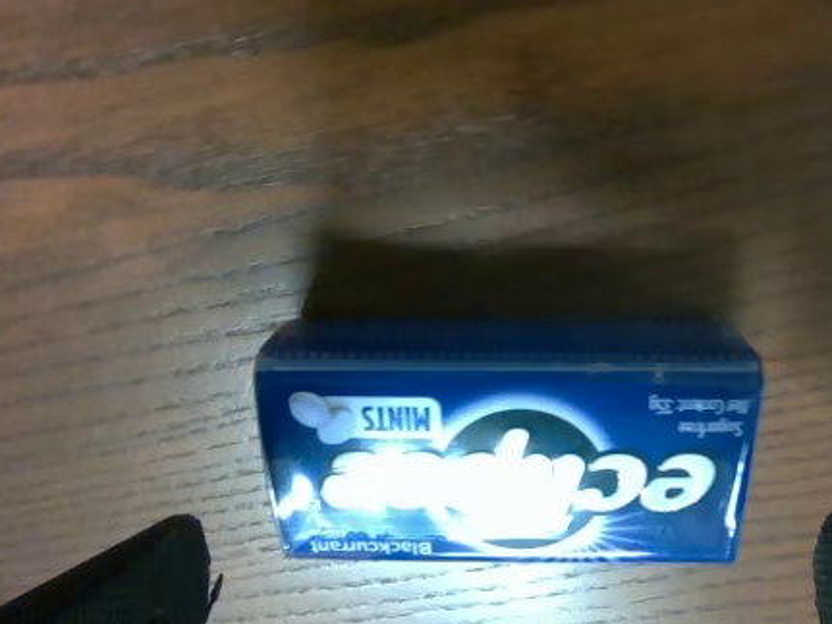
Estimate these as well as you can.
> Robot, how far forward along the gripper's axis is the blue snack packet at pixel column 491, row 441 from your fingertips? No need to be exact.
I'd say 1 cm.
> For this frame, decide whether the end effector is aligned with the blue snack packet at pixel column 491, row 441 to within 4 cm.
Yes.
